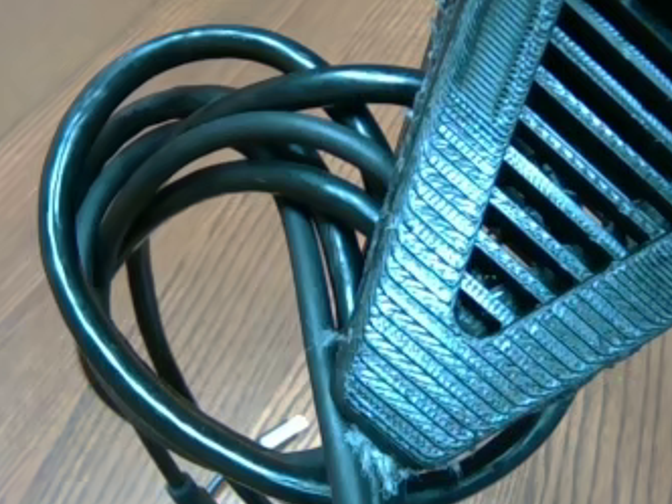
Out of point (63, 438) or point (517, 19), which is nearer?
point (517, 19)

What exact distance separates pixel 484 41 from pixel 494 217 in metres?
0.02

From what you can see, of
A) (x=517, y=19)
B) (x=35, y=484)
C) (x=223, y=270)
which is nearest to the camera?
(x=517, y=19)

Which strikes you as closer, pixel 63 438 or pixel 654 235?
pixel 654 235

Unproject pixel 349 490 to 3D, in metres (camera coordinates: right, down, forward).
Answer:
(0.002, 0.027, 0.072)

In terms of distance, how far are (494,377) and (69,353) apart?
0.43m

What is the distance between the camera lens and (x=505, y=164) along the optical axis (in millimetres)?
74

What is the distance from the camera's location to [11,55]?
63.6 cm

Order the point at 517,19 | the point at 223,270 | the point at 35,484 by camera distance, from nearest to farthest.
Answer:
the point at 517,19
the point at 35,484
the point at 223,270

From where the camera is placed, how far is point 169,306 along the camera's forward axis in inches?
18.47

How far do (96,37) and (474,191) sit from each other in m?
0.73

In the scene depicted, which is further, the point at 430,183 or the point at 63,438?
the point at 63,438

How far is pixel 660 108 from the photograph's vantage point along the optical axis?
7.7cm

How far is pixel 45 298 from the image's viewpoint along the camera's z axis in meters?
0.49

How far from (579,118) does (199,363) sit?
386 millimetres

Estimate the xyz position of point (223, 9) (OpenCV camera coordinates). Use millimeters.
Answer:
(-121, -265, 749)

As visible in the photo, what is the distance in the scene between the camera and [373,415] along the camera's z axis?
7.4cm

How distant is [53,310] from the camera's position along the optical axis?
1.584ft

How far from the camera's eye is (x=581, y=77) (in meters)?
0.08

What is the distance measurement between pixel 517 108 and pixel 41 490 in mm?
401

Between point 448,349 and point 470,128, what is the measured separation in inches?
0.97

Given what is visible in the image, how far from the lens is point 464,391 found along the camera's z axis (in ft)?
0.24

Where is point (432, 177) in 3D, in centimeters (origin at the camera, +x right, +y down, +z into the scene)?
(1.1, -0.8, 7.3)
